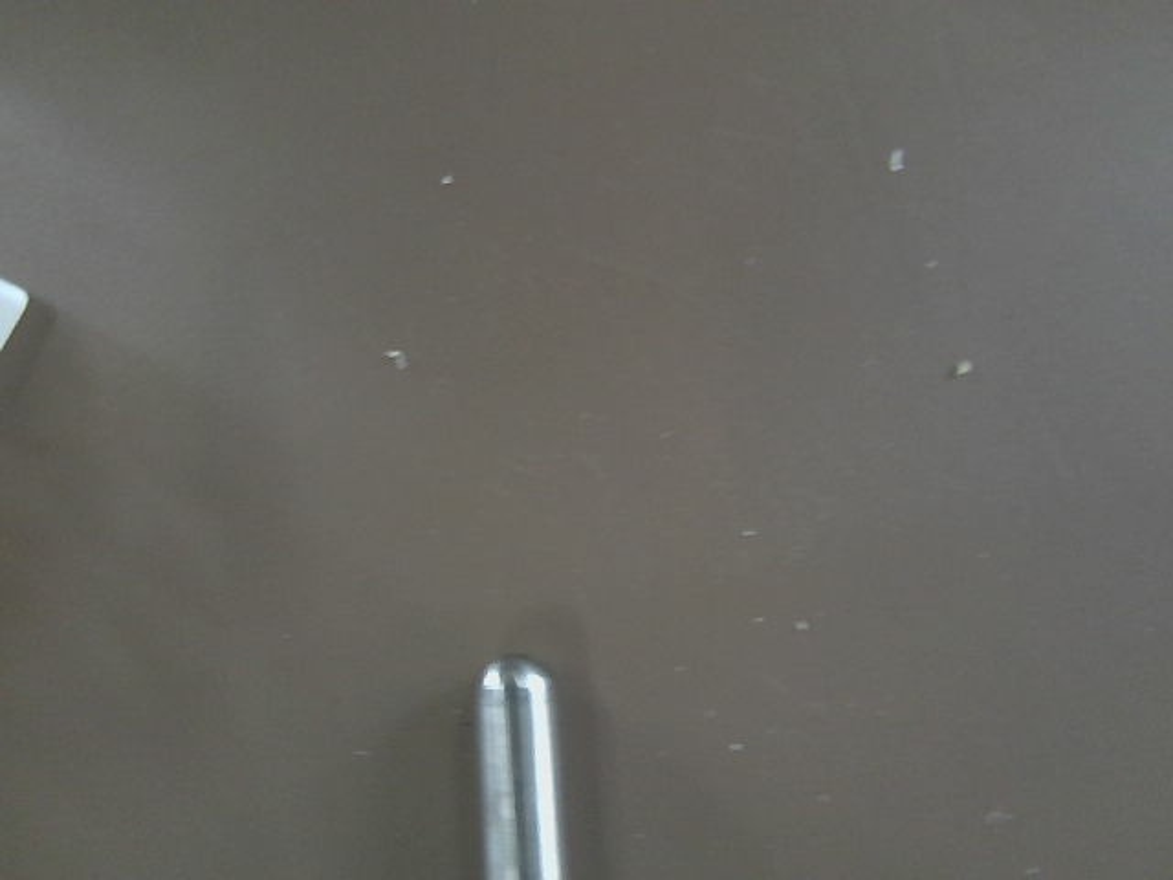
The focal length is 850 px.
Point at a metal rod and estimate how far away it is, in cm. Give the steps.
Pixel: (515, 701)
Endpoints: (480, 771), (555, 766)
Size in pixels = √((555 − 480)² + (771 − 766)²) = 75 px
Physical size ≈ 2.3 cm
Depth = focal length × physical size / size in pixels = 850 × 2.3 / 75 = 26.1 cm
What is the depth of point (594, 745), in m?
0.256
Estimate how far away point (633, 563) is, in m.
0.264
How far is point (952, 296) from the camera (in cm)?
27.1
